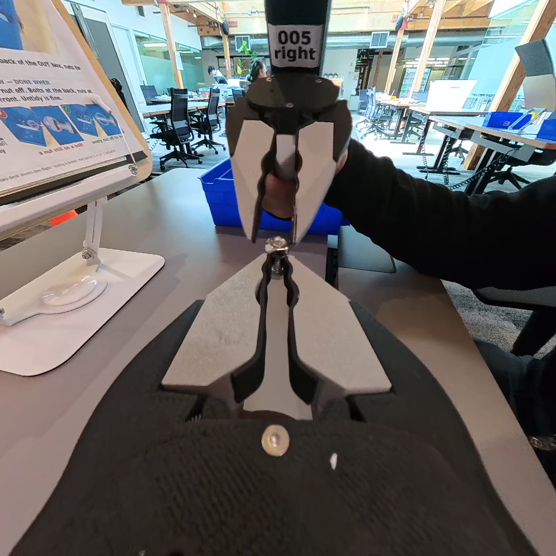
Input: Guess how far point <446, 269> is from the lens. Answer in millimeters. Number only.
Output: 325
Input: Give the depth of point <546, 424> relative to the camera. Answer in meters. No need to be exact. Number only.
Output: 0.29
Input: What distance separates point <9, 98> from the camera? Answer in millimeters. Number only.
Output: 215
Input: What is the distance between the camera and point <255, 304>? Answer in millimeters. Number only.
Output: 94
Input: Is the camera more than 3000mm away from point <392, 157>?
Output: Yes
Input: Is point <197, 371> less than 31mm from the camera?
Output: No
